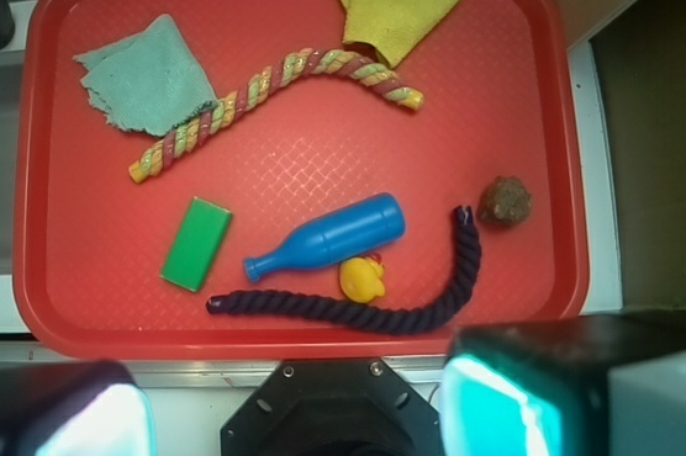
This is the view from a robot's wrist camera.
Question: Placing cropped thumbnails of the green block at <198, 245> and the blue bottle at <327, 238> side by side in their original left-to-right order, which would be at the right end, the blue bottle at <327, 238> or the green block at <198, 245>?
Options: the blue bottle | the green block
Answer: the blue bottle

Question: If this photo were rotated 90 degrees counterclockwise, would the green block at <198, 245> be below or above the yellow duck at <359, 277>?
Options: below | above
Answer: below

Question: For a narrow frame that holds only half the photo, left or right, which half should go in so the part of the teal cloth at <149, 75> is excluded?
Options: left | right
Answer: right

